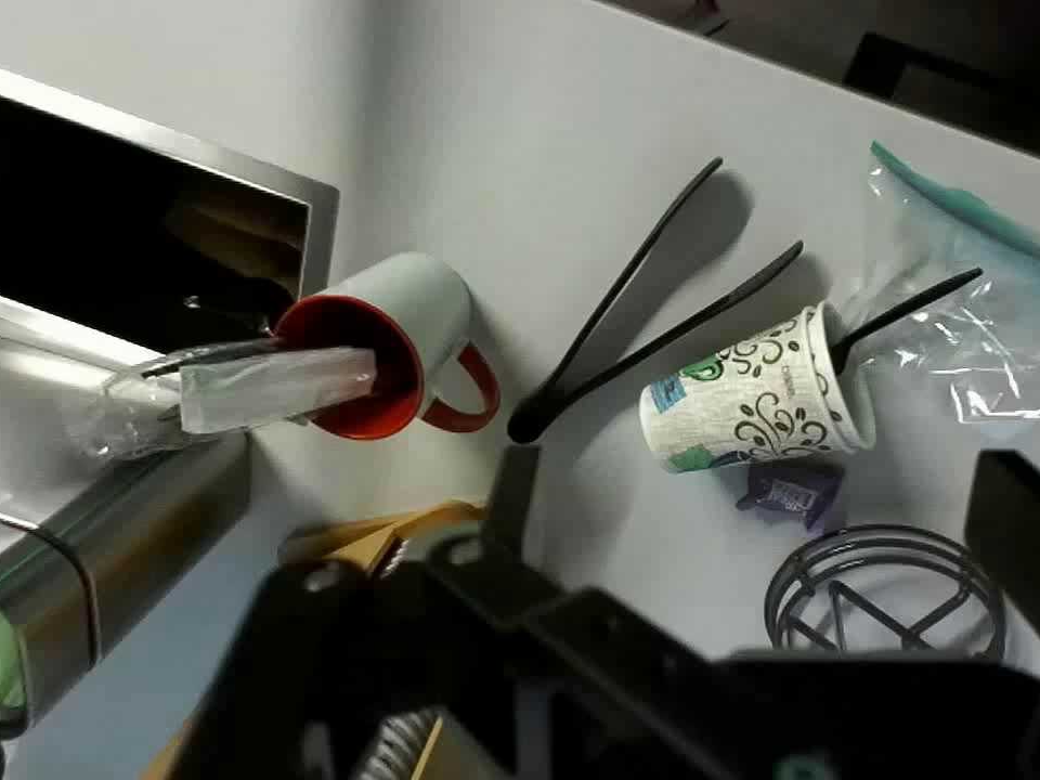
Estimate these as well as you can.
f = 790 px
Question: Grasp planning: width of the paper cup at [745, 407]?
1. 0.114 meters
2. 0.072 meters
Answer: 2. 0.072 meters

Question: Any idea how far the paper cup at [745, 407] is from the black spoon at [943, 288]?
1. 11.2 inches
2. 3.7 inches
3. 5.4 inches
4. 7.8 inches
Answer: 3. 5.4 inches

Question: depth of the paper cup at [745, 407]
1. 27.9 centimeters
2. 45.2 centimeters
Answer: 2. 45.2 centimeters

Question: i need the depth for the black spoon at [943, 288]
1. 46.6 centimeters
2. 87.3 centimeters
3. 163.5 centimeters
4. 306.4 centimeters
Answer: 1. 46.6 centimeters

